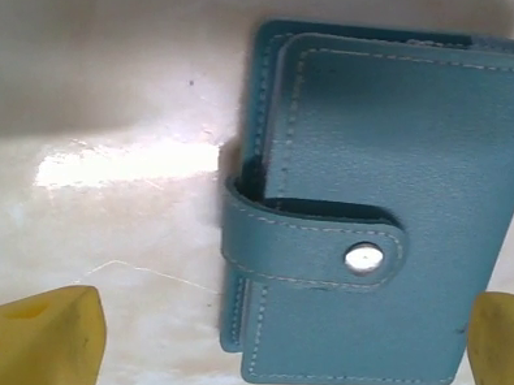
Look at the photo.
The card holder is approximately 7.5 centimeters in width.
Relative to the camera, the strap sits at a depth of 12.5 centimeters.
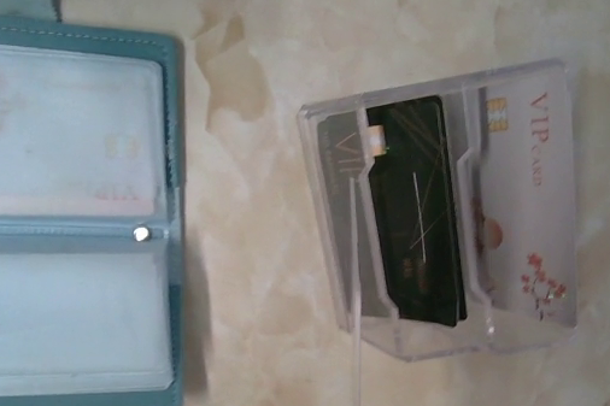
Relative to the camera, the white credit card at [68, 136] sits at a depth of 17.9 centimeters.
